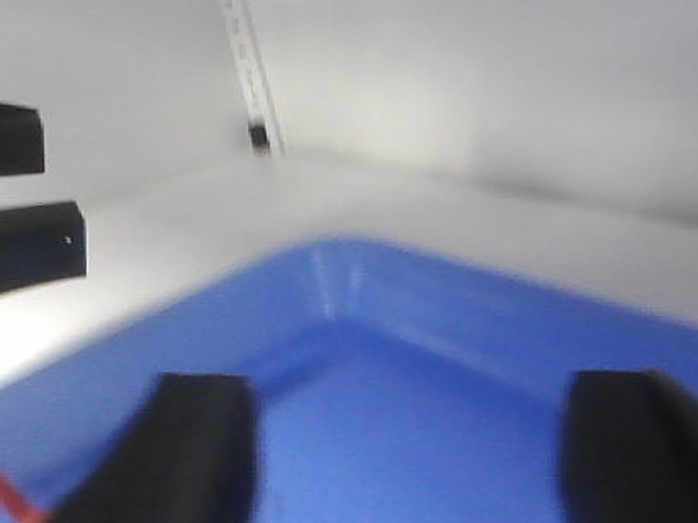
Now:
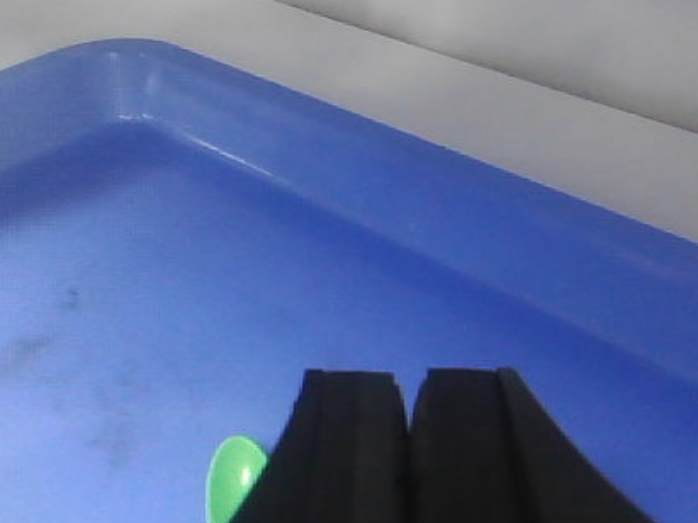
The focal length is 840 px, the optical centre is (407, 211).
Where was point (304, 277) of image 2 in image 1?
[515, 477]
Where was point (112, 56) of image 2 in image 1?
[318, 255]
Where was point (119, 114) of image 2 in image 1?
[324, 311]
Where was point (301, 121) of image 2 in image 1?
[500, 303]
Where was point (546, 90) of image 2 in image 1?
out of view
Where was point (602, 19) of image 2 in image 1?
out of view
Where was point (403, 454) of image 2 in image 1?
on the gripper
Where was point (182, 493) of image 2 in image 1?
out of view
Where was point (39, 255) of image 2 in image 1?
hidden
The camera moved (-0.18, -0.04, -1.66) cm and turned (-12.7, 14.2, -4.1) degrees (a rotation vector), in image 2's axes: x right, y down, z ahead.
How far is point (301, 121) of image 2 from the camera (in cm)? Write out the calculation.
Match in image 1: (500, 303)
Lens distortion: small
Without the rotation = (500, 303) rotated by (12.7, -14.2, 4.1) degrees = (290, 114)
Disparity in x = 290 - 301 = -11 px
Pixels from centre = 290 - 407 = -117 px
Depth = (focal length * move right - pixels from centre * move ahead) / disparity = (840 * (-0.18) - (-117) * (-1.66)) / (-11) = (-151.2 - 194.22) / (-11) = -345.42 / (-11) = 31.4 cm
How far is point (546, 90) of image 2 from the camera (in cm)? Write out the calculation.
Match in image 1: out of view, so can't triangulate
Depth: about 40.3 cm
